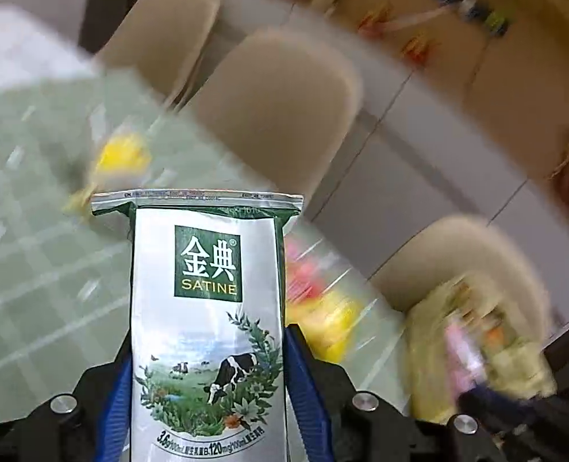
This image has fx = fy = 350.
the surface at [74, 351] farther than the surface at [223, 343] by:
101 mm
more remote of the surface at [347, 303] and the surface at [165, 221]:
The surface at [347, 303]
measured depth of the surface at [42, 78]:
422 mm
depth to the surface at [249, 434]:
97 mm
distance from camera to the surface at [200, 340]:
104 mm
